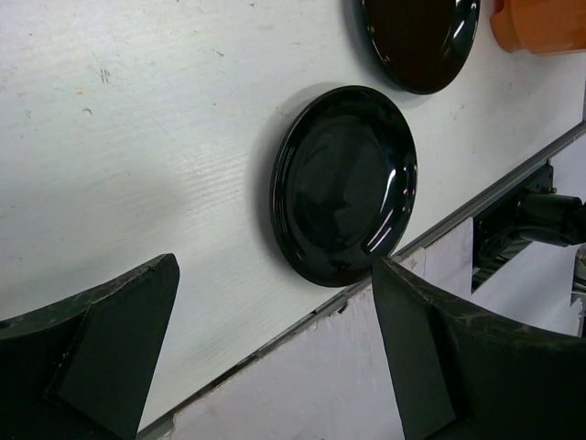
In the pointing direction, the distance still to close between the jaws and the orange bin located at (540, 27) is eleven inches.
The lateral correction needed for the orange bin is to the right.
